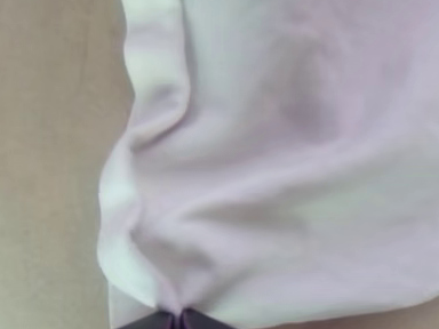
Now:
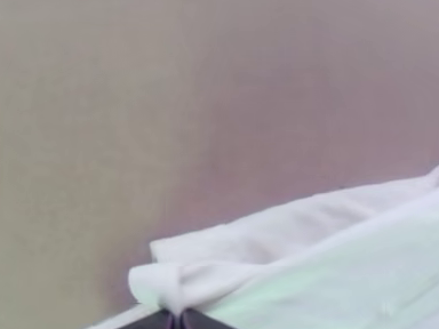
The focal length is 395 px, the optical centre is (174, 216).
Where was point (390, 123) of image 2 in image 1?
out of view
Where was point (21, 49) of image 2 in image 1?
out of view
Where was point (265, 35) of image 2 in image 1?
out of view
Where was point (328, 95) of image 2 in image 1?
out of view
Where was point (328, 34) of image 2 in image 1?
out of view
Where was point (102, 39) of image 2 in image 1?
out of view
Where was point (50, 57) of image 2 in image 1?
out of view
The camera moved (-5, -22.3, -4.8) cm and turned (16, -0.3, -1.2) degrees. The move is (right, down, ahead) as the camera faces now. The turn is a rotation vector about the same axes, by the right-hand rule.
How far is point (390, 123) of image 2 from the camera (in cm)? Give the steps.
Same point in image 1: out of view, so can't triangulate
Depth by eye ≈ 16.8 cm
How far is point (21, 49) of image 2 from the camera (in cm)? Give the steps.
Same point in image 1: out of view, so can't triangulate
Depth by eye ≈ 14.9 cm
